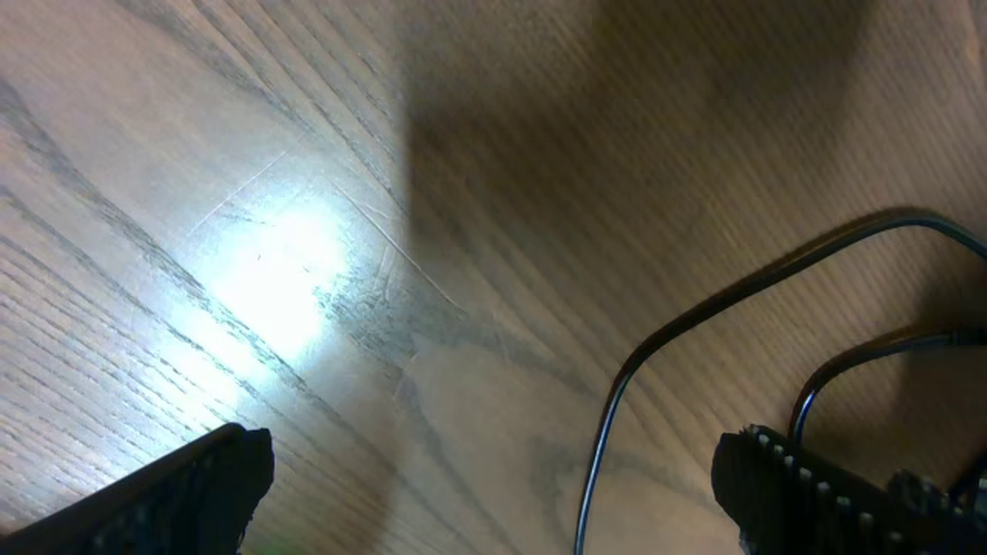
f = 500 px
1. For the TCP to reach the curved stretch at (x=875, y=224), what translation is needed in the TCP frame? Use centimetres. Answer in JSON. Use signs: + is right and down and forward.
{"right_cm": 14.8, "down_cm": -0.6, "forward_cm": 11.2}
